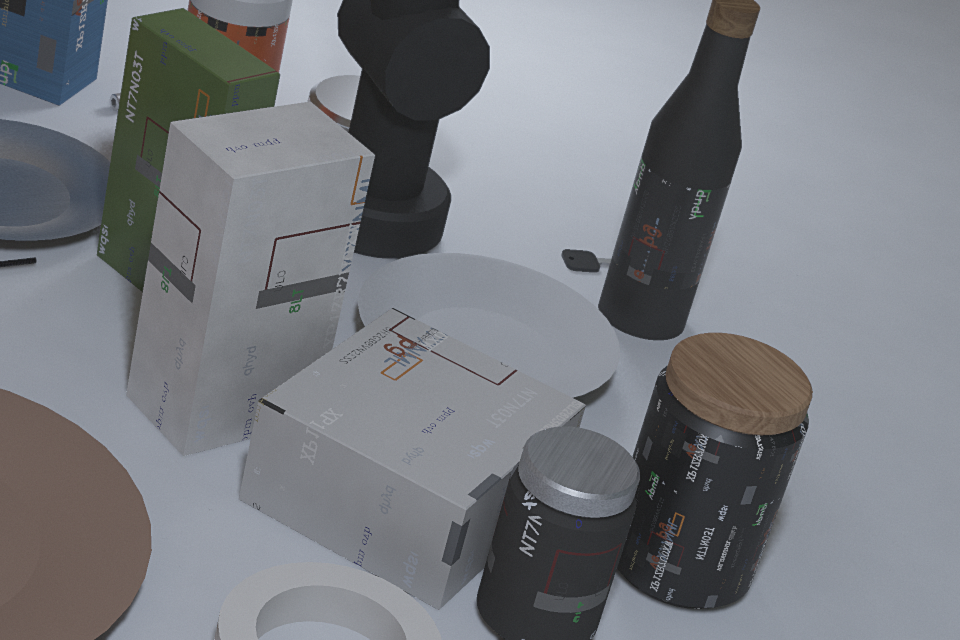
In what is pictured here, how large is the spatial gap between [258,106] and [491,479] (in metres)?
0.277

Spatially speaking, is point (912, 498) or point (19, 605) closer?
point (19, 605)

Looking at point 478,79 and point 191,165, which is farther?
point 478,79

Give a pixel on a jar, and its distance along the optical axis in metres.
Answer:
[559,536], 1.087 metres

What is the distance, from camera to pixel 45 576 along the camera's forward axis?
3.574 ft

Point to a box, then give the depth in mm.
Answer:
(399, 452), 1139 mm

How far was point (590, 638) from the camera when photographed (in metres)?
1.140

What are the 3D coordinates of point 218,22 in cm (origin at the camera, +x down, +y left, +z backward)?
(-19.9, 17.5, -145.6)

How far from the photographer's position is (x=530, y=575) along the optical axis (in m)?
1.104

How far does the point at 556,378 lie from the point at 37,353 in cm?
31.8

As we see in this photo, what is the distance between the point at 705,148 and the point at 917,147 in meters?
0.483

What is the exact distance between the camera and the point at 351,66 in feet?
5.513

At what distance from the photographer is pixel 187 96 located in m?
1.263

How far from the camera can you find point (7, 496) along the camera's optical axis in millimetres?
1140

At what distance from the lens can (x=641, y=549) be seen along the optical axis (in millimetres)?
1180

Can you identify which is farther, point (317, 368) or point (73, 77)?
point (73, 77)

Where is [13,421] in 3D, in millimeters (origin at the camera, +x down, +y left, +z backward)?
(55, 254, -1181)

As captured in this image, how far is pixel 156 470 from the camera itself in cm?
119.3

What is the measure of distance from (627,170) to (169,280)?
536mm
